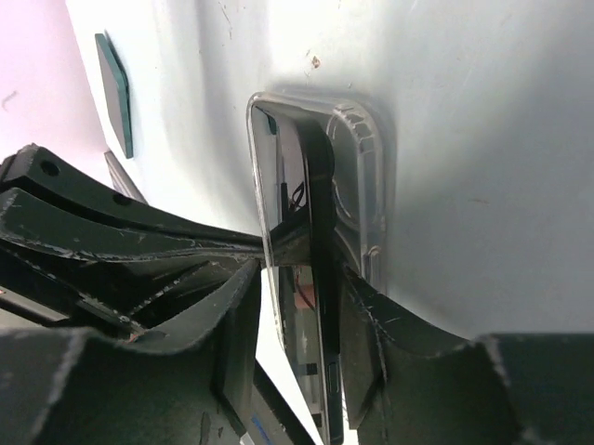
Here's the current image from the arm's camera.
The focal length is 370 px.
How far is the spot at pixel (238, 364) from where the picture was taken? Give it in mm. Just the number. 95
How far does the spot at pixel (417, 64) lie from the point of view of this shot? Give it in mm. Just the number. 95
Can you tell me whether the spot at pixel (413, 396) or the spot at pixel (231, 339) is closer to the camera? spot at pixel (413, 396)
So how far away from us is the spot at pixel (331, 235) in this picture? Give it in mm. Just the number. 129
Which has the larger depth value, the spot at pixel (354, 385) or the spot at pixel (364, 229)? spot at pixel (364, 229)
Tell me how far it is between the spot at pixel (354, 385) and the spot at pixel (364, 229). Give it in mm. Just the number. 55
